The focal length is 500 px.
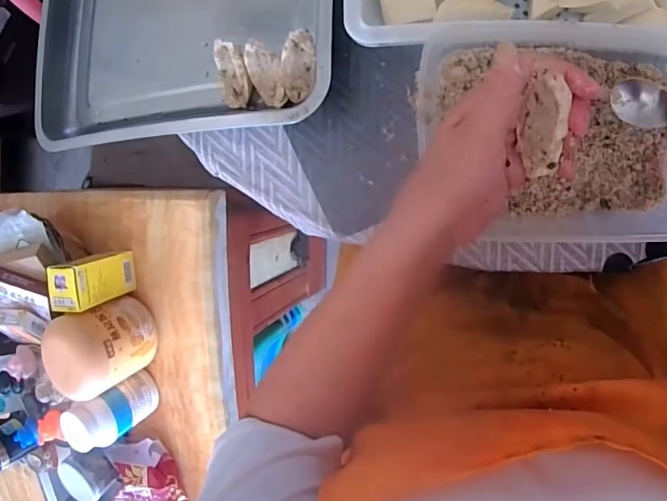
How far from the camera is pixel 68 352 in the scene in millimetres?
526

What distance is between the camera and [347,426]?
32.7 centimetres

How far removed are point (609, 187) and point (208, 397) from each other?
1.853ft

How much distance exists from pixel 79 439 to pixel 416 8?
1.996 feet

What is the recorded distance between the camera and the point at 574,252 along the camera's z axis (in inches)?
14.90

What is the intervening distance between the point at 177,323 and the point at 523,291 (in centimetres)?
45.3

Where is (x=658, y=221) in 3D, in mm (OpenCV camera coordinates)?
(249, -25, 324)

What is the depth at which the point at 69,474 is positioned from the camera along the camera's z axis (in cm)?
64.3

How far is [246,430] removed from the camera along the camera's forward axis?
319 millimetres

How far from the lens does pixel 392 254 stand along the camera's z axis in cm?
27.2

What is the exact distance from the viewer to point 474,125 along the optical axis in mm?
231

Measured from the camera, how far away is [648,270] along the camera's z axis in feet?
1.288

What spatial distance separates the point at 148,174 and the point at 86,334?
790mm

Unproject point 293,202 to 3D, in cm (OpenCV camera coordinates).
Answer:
(-3.5, -4.2, 43.7)

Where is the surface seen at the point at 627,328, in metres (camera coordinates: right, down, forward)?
(0.252, 0.068, 0.373)

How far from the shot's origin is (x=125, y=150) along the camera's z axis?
1.311 m
